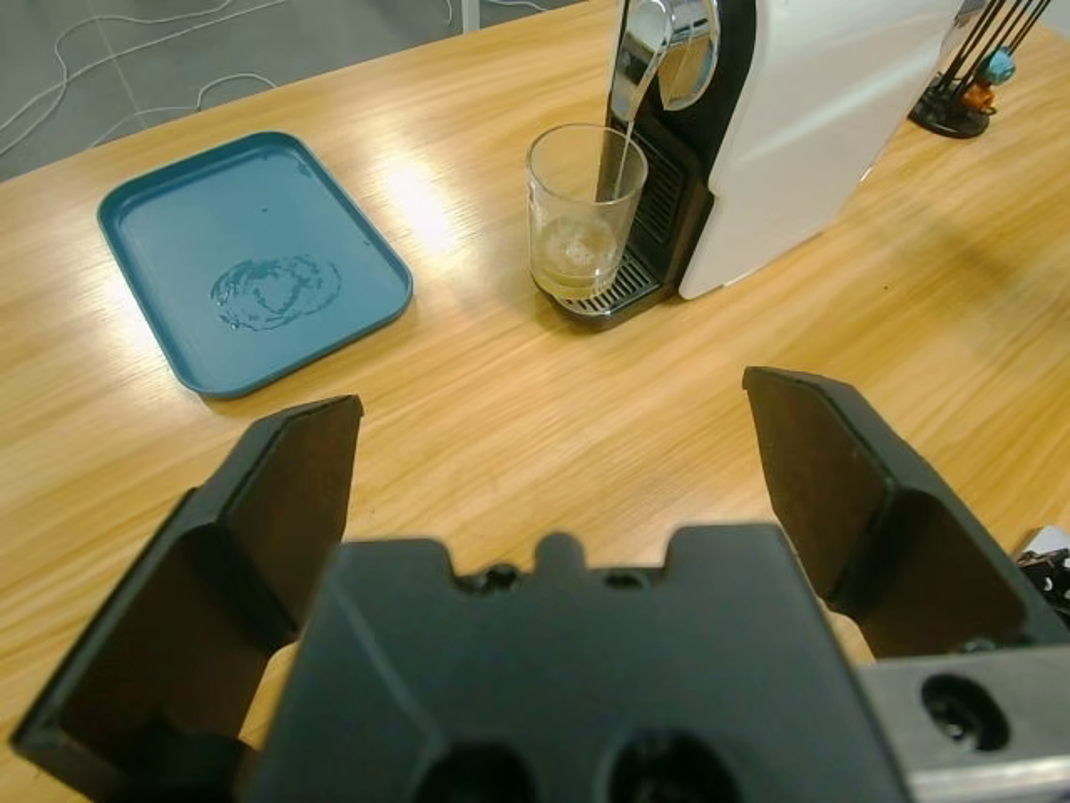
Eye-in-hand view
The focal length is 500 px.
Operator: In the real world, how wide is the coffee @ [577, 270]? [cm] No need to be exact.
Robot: 6 cm
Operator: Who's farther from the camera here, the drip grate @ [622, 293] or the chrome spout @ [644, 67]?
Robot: The drip grate
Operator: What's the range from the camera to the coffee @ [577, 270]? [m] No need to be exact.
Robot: 0.33 m
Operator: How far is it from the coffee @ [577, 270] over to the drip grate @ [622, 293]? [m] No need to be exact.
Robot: 0.05 m
